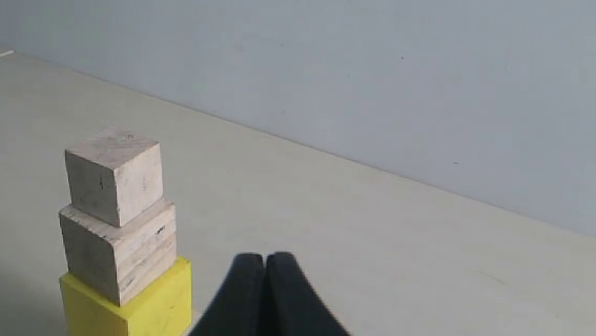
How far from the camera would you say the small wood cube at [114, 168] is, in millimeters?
282 millimeters
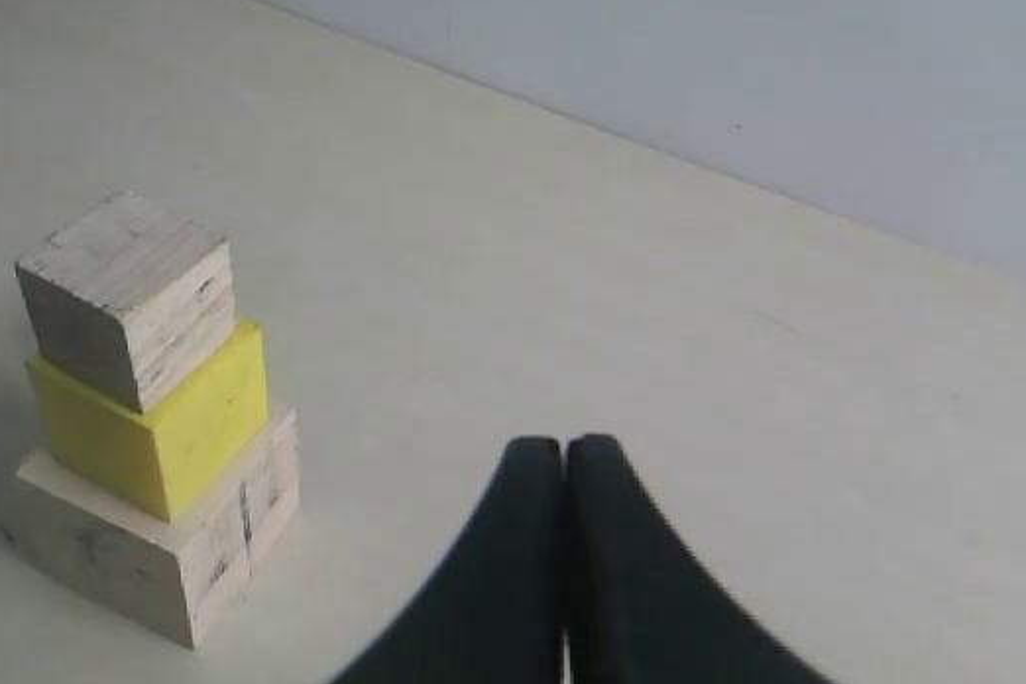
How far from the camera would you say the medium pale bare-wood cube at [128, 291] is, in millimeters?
326 millimeters
